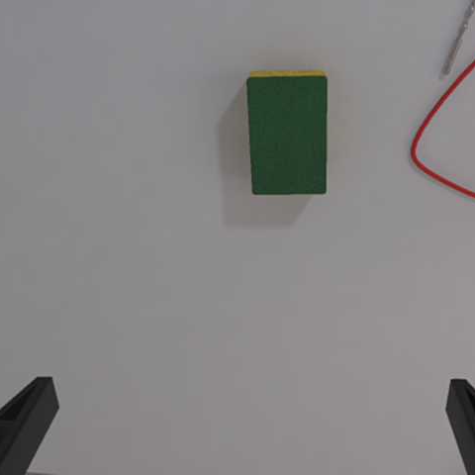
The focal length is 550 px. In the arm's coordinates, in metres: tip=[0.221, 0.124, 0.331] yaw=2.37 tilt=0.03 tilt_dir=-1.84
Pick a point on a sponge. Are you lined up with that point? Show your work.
Sponge: pixel (288, 132)
Where the gripper would land: (284, 125)
Offset right in the picture ≈ 0.003 m
Offset up in the picture ≈ -0.005 m
Picture right, in the arm's axes = (cos(yaw), sin(yaw)) = (cos(2.37), sin(2.37)) = (-0.717, 0.697)
Picture up, in the arm's axes = (-sin(yaw), cos(yaw)) = (-0.697, -0.717)
Move = offset right * picture right + offset up * picture up = 0.003 * (-0.717, 0.697) + (-0.005) * (-0.697, -0.717) = (0.001, 0.006) m
New position = tip + move = (0.221, 0.124) + (0.001, 0.006) = (0.222, 0.130) m
Length of the move = sqrt(0.001^2 + 0.006^2) = 0.006 m
Lined up (within 0.02 m)? 0.006 < 0.02, so yes
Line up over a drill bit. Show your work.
Drill bit: pixel (458, 40)
Where the gripper would land: (284, 125)
Offset right in the picture ≈ 0.127 m
Offset up in the picture ≈ 0.057 m
Picture right, in the arm's axes = (cos(yaw), sin(yaw)) = (cos(2.37), sin(2.37)) = (-0.717, 0.697)
Picture up, in the arm's axes = (-sin(yaw), cos(yaw)) = (-0.697, -0.717)
Move = offset right * picture right + offset up * picture up = 0.127 * (-0.717, 0.697) + 0.057 * (-0.697, -0.717) = (-0.131, 0.048) m
New position = tip + move = (0.221, 0.124) + (-0.131, 0.048) = (0.090, 0.172) m
Length of the move = sqrt((-0.131)^2 + 0.048^2) = 0.140 m
Lined up to begin with (within 0.02 m)? 0.140 >= 0.02, so no
